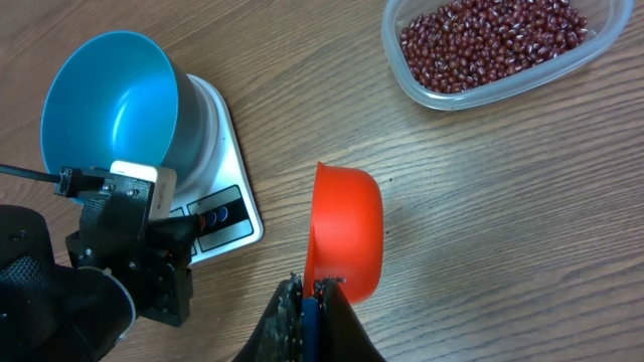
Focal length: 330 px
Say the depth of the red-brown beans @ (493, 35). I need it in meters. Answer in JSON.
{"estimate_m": 0.262}
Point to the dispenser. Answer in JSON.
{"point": null}
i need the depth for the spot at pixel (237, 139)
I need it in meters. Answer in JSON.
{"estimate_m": 0.378}
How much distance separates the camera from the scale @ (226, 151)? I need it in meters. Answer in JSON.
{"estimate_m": 0.354}
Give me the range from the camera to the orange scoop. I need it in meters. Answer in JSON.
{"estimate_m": 0.126}
